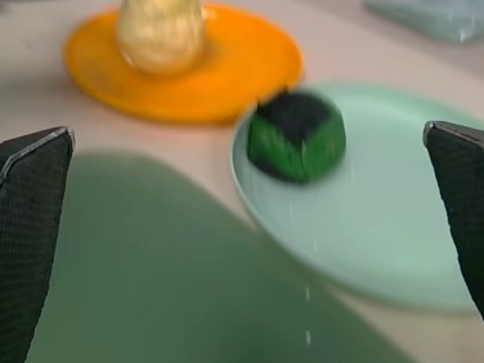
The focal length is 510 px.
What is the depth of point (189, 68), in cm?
43.5
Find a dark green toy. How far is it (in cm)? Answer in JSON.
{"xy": [296, 139], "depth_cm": 29.3}
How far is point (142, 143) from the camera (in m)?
0.347
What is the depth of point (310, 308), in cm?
24.2
